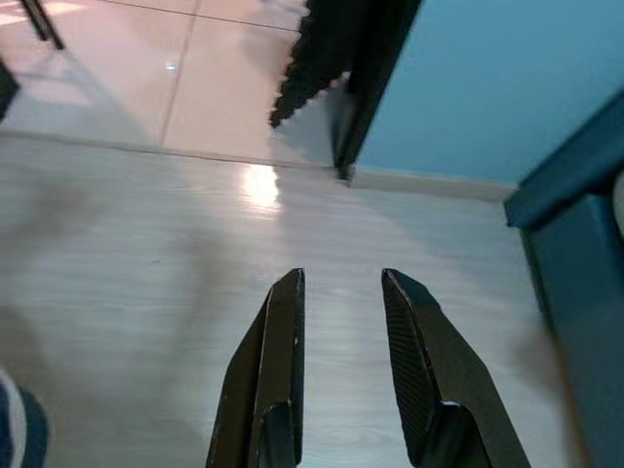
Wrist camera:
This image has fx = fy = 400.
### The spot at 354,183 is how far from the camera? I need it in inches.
Looks like 37.6 inches.

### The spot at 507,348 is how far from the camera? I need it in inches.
Looks like 33.7 inches.

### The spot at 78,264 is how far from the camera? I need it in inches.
Looks like 32.5 inches.

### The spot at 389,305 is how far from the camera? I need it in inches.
Looks like 4.0 inches.

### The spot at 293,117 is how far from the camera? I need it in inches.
Looks like 41.5 inches.

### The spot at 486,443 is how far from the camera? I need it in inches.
Looks like 2.4 inches.

